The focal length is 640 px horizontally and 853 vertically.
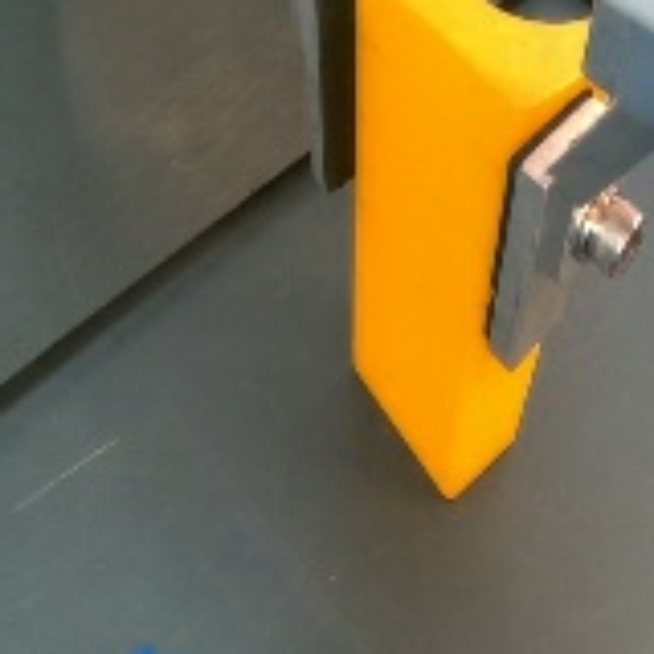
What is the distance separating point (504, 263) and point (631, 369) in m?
0.110

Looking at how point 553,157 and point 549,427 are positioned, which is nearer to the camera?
point 553,157

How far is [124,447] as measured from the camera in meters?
0.192

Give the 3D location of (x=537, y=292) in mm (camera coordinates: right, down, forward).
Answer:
(40, -5, 118)

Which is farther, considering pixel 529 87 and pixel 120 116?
pixel 120 116

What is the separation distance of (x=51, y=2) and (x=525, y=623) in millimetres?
190

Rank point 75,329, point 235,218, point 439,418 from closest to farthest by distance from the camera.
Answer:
point 439,418 → point 75,329 → point 235,218

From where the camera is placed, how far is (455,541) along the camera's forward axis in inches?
6.88

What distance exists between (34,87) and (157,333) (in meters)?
0.064

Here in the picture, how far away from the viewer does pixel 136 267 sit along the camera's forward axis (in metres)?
0.212

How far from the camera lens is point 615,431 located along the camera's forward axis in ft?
0.627

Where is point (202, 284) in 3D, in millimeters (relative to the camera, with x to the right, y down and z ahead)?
(-42, -11, 223)

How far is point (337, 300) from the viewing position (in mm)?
218

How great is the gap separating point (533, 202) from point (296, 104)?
15.1 cm

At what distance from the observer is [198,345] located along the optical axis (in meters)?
0.210

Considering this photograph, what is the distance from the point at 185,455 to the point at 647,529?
135 millimetres

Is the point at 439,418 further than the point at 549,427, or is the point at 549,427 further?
the point at 549,427

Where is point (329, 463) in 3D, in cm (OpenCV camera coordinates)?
(0.1, 3.0, 18.8)

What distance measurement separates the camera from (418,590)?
168 mm

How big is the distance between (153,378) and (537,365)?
122mm

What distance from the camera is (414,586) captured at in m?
0.169

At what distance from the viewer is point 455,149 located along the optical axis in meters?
0.121

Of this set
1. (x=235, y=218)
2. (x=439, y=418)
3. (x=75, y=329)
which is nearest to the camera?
(x=439, y=418)
